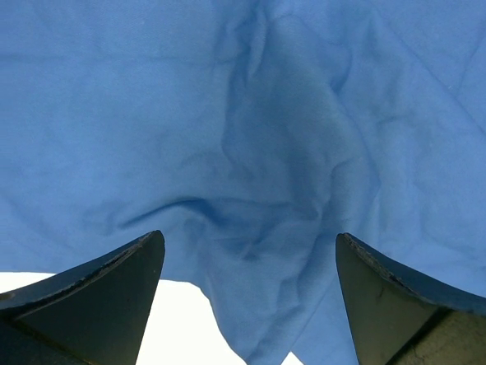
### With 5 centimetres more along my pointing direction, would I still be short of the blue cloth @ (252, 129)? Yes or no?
yes

